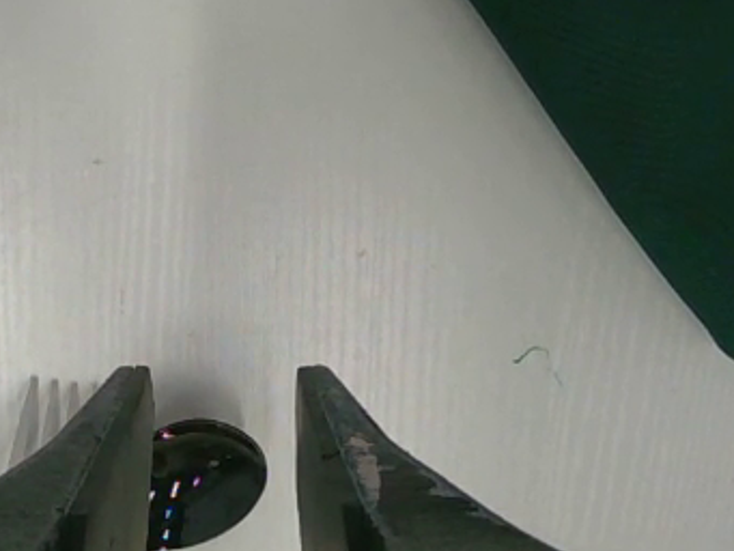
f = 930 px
The range from the camera to the point at (270, 438) is 10.8 inches.
The range from the camera to the point at (554, 491) is 11.9 inches.
From the lens, the point at (261, 410) is about 10.7 inches away.
From where the picture was taken, the point at (80, 446) is about 4.1 inches away.
The distance between the lens and the point at (481, 192) is 10.8 inches.
Along the camera's viewing axis, the point at (569, 201) is 11.1 inches out.
